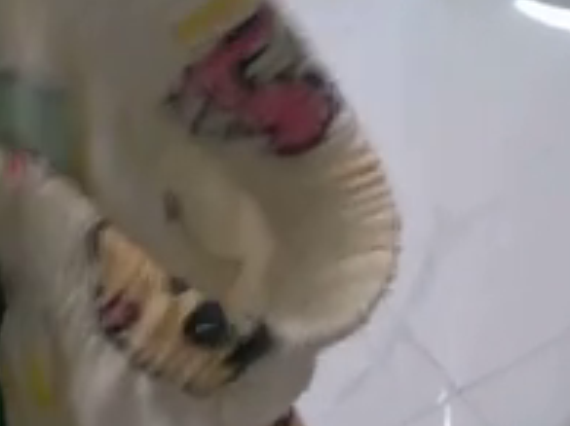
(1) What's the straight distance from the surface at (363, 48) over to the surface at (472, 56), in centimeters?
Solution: 19.9 centimeters.
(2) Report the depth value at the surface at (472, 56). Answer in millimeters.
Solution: 1707 millimeters.
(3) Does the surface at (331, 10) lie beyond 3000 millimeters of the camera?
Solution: No.
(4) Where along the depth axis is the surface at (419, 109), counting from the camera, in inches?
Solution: 64.5 inches.
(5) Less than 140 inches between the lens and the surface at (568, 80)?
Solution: Yes.
